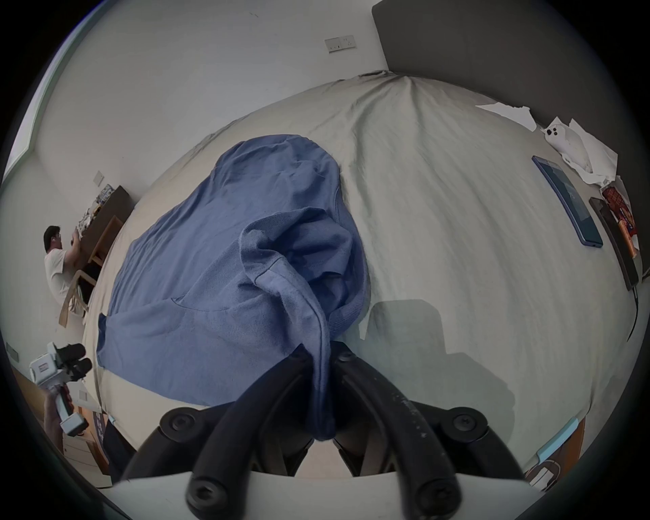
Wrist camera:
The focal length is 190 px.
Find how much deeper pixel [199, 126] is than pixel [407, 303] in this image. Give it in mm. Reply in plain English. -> It's 753 millimeters deeper.
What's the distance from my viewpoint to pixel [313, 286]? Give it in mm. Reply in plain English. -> The depth is 144 millimeters.
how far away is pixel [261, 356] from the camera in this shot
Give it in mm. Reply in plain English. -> Approximately 134 millimeters.
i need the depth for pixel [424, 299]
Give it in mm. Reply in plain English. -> Maybe 125 millimeters.
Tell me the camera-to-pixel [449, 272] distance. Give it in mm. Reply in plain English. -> Somewhere near 129 millimeters.
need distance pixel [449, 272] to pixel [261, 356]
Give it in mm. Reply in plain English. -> That's roughly 160 millimeters.
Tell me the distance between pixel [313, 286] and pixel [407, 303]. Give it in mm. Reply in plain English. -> Just about 71 millimeters.
